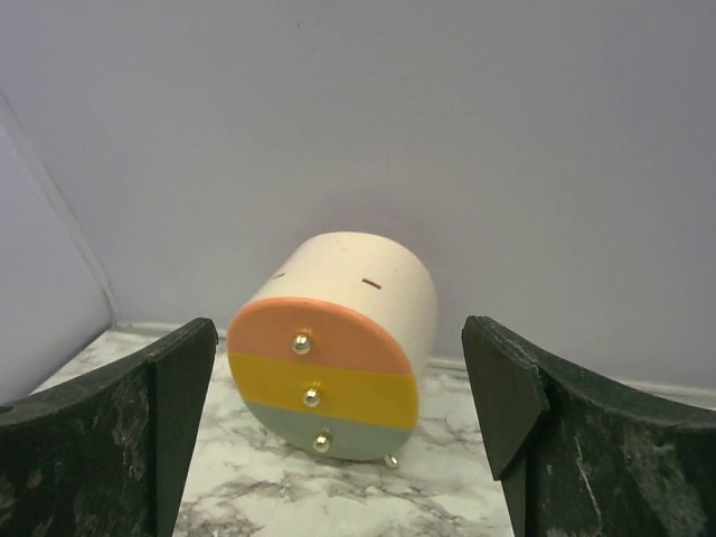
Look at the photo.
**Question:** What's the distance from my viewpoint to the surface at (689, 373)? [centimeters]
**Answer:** 60.8 cm.

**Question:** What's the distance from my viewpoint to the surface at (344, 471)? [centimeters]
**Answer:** 55.6 cm.

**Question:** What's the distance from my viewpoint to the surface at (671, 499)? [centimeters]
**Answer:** 5.8 cm.

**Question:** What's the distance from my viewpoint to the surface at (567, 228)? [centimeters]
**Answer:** 55.5 cm.

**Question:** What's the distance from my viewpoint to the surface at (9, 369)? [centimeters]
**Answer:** 74.5 cm.

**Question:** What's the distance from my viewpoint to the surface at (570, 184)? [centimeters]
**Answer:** 52.6 cm.

